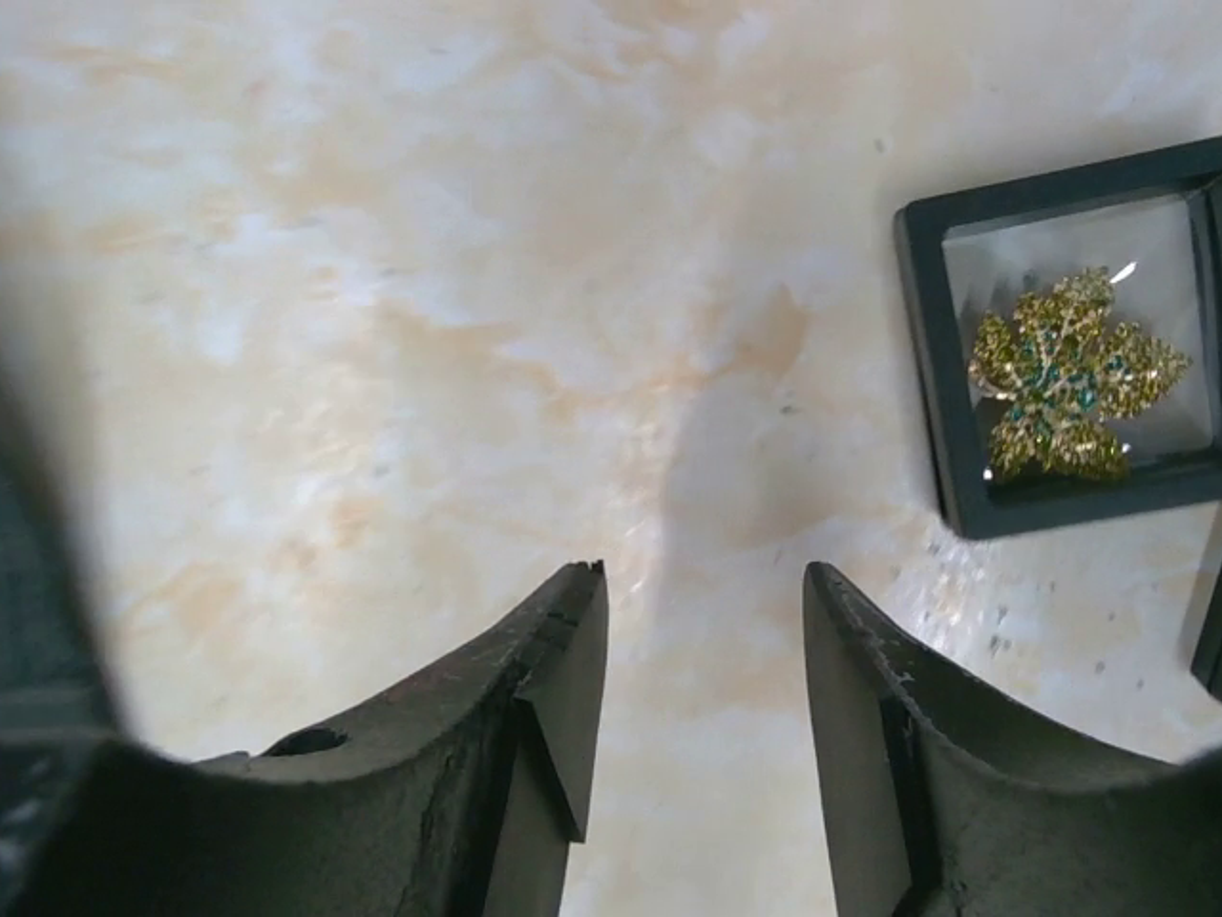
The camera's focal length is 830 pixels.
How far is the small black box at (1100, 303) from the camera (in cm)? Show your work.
True size ≈ 7.0 cm
Edges: (1077, 169), (1137, 513)
Size in the image = √((1137 − 1077)² + (513 − 169)²) = 349 px
Distance from the camera = focal length × true size / size in the image = 830 × 7.0 / 349 = 16.6 cm
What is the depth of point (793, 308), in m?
0.187
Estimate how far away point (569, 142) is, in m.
0.186
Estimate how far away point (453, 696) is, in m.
0.086
